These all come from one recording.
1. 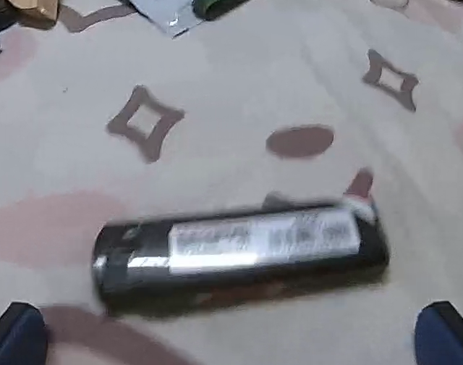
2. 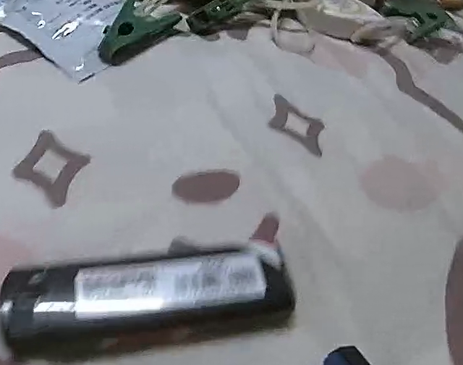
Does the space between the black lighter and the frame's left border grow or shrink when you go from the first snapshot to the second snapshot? shrink
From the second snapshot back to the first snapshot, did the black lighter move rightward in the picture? yes
